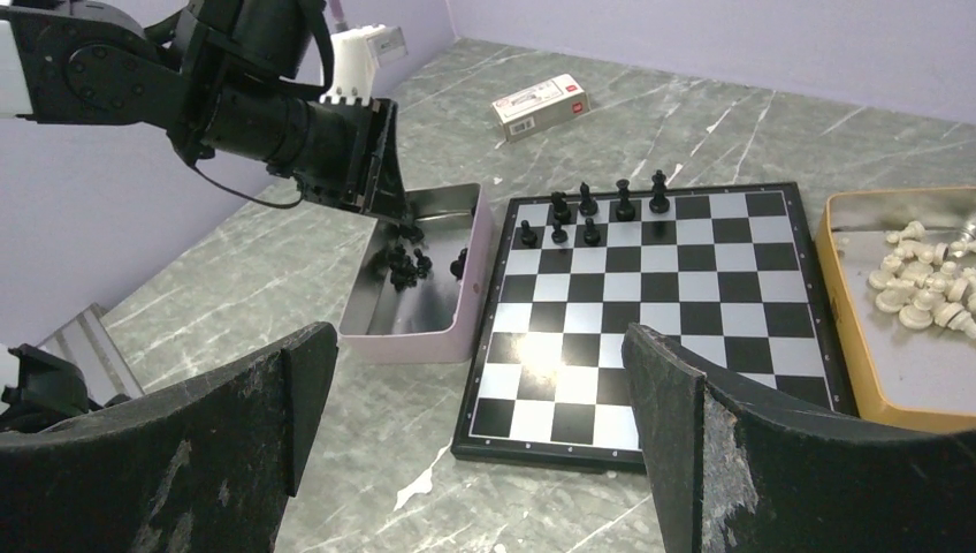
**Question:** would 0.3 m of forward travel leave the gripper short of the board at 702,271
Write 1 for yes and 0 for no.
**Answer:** 0

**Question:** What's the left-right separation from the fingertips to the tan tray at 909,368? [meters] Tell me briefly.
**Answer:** 0.30 m right, approximately.

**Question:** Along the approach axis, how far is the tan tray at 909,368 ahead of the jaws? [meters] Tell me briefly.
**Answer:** 0.10 m or so.

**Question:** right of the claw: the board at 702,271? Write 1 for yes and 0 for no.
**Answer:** 1

